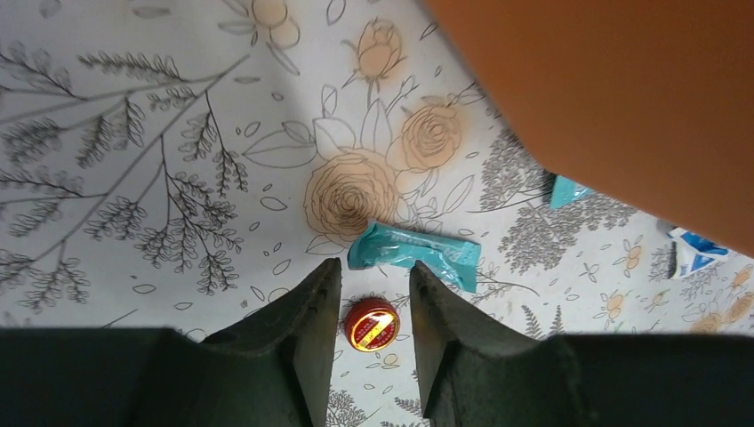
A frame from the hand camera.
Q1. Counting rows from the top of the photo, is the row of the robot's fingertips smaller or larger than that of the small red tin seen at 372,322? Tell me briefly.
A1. The row number is smaller for the robot's fingertips.

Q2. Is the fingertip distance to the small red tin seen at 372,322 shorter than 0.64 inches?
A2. Nope.

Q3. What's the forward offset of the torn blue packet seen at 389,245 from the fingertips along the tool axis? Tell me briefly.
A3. Around 0.5 inches forward.

